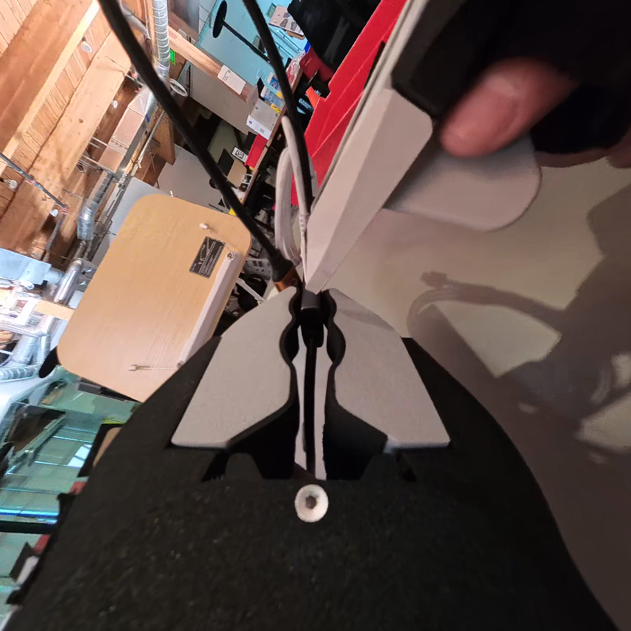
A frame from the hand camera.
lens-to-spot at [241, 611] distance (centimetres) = 3.8
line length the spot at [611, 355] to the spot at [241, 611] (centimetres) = 16.0
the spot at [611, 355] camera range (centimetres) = 11.7
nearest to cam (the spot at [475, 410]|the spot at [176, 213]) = spot at [475, 410]
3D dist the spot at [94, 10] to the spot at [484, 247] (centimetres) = 549.2
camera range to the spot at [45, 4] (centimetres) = 299.4
